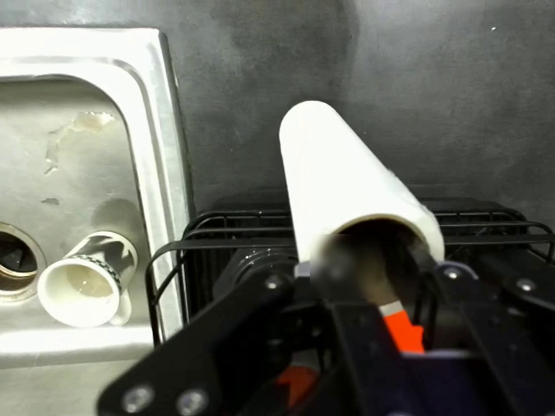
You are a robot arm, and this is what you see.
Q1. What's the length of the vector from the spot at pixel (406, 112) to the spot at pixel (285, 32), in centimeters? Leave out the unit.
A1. 12.1

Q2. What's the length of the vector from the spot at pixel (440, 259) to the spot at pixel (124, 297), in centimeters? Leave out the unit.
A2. 46.2

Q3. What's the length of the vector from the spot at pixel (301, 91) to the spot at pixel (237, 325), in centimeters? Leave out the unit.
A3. 28.0

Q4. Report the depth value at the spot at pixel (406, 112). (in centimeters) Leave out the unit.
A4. 35.6

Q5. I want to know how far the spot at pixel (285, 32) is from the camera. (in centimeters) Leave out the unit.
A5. 33.3

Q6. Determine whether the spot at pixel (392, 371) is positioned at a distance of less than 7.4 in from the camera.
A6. yep

